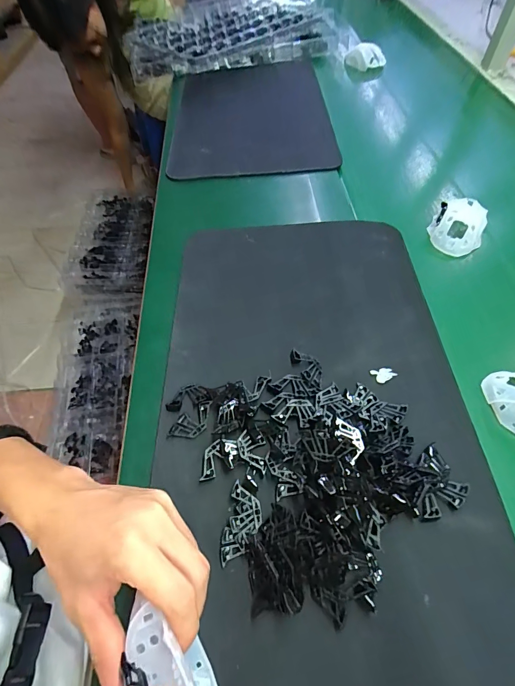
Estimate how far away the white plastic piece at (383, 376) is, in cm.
35.7
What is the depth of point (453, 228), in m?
0.465
